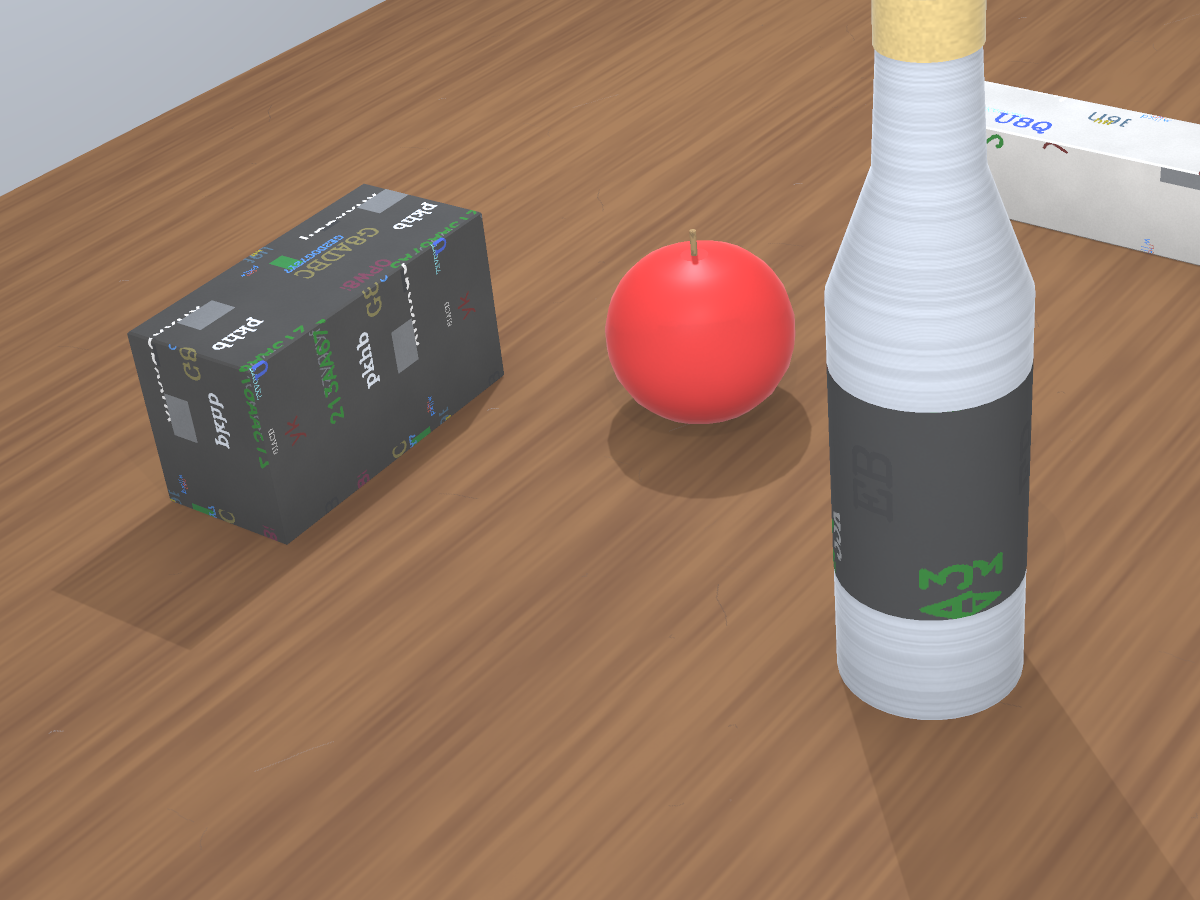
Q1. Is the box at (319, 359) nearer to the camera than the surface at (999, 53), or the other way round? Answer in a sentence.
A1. The box at (319, 359) is closer to the camera.

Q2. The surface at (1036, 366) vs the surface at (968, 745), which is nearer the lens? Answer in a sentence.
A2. The surface at (968, 745) is in front.

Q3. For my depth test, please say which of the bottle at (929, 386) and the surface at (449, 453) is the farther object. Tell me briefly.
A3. Probably the surface at (449, 453).

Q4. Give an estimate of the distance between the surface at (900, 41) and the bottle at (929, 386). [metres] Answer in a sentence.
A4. They're about 0.097 m apart.

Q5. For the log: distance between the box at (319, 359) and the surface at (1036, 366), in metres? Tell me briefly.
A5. ~0.284 m

